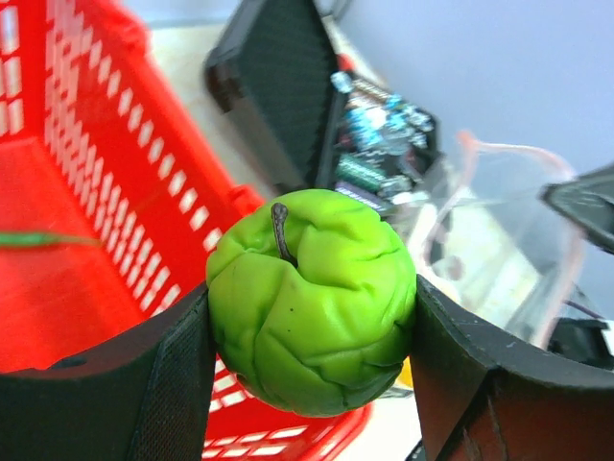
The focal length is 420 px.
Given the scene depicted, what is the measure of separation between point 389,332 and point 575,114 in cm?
77.5

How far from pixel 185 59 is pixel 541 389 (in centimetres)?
70.1

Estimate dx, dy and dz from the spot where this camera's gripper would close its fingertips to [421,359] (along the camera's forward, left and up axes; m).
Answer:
(-0.032, -0.029, -0.018)

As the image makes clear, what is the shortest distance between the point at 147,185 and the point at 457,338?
0.970 feet

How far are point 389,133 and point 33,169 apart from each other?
0.50 m

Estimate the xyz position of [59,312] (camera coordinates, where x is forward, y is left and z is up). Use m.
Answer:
(0.401, 0.238, -0.079)

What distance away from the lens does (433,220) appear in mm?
329

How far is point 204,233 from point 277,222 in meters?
0.18

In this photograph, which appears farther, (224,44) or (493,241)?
(493,241)

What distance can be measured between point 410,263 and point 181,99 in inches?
22.44

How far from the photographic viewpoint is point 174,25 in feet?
2.27

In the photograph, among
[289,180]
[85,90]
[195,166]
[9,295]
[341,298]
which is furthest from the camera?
[289,180]

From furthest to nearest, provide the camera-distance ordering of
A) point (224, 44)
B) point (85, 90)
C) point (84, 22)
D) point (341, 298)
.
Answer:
point (224, 44), point (85, 90), point (84, 22), point (341, 298)

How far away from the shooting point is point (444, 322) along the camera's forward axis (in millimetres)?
100

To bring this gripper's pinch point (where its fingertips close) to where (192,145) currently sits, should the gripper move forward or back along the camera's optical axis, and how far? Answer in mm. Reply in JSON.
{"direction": "forward", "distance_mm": 128}

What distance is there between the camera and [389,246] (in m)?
0.12

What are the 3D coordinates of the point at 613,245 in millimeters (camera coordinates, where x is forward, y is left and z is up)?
(287, -219, -11)

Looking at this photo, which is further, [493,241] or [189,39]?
[493,241]

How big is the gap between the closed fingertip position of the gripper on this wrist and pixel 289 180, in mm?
376

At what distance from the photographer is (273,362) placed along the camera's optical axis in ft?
0.34

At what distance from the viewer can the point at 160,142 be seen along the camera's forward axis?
298mm

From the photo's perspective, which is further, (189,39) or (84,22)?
(189,39)

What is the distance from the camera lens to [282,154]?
1.585 feet

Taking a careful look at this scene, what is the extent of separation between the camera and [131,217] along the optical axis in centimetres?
37.1

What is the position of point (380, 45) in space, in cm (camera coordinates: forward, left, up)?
(91.5, -16.4, 41.1)

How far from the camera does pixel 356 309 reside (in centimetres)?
10.2

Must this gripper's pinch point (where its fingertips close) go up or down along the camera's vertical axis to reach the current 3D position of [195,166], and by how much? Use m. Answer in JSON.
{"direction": "up", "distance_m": 0.062}
